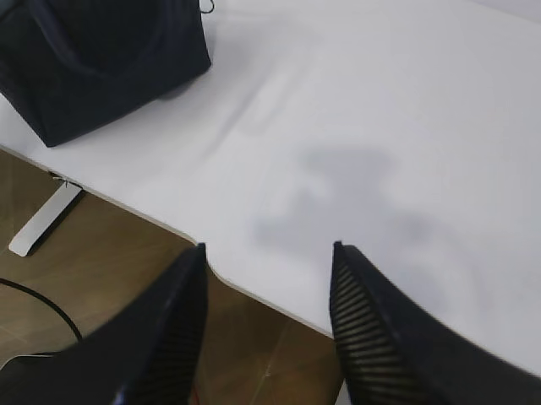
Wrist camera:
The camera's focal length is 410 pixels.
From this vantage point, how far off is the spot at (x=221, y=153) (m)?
0.493
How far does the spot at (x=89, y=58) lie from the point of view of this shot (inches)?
16.4
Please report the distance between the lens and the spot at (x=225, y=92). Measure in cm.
54.4
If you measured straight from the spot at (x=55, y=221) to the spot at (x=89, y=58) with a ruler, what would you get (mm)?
1019
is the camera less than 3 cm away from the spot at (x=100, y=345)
Nope
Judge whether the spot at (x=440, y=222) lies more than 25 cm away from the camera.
Yep
